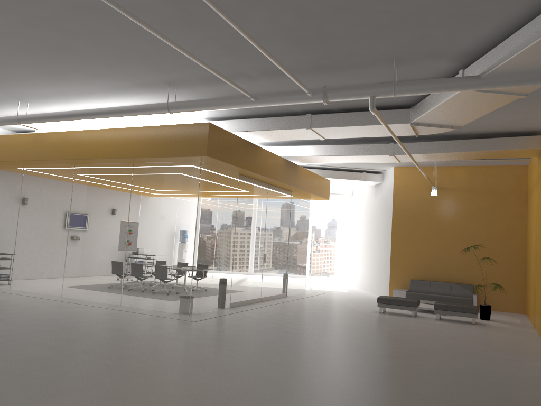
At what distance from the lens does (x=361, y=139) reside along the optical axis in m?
12.3

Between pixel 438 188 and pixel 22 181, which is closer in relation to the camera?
pixel 22 181

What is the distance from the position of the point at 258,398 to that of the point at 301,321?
5.27m

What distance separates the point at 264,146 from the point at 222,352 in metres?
7.54

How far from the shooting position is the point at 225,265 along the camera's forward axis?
11171 millimetres

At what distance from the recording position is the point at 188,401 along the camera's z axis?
184 inches

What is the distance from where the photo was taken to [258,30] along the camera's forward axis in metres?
6.40

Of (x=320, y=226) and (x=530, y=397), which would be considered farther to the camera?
(x=320, y=226)

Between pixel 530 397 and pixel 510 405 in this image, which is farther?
pixel 530 397

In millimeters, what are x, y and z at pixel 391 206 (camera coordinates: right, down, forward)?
(4146, 135, 16019)

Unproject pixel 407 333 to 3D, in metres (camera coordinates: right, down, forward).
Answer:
(2.74, 2.62, 9.41)

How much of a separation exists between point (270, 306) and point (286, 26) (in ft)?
25.2

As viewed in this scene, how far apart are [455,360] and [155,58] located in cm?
676

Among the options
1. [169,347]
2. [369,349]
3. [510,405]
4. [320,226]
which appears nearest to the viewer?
[510,405]

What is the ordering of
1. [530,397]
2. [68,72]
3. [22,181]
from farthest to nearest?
[22,181] > [68,72] > [530,397]

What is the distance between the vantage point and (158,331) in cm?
801

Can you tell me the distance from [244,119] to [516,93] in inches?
222

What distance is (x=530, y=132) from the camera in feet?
34.9

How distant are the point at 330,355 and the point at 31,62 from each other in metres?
7.06

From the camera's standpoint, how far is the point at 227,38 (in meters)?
6.71

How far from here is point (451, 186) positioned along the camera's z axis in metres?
15.2

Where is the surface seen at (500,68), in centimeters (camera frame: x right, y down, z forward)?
(304, -177, 620)

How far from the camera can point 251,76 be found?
818 cm
